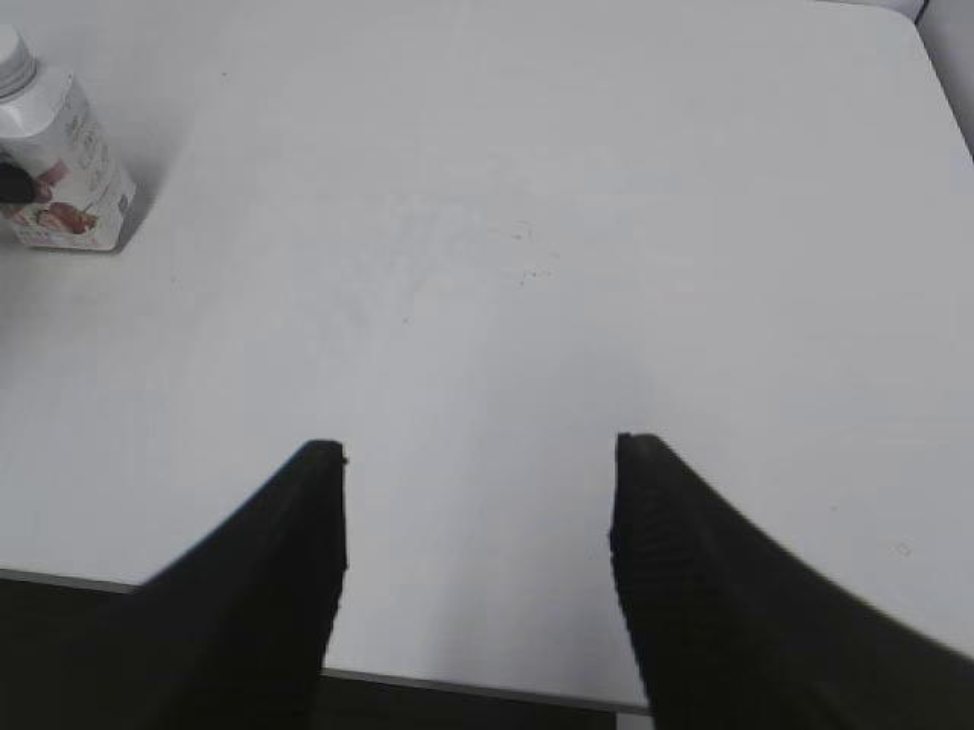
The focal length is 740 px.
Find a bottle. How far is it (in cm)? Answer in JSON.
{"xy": [64, 161], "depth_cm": 38.6}
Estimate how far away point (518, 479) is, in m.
0.37
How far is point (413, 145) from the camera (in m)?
0.52
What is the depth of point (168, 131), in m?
0.52
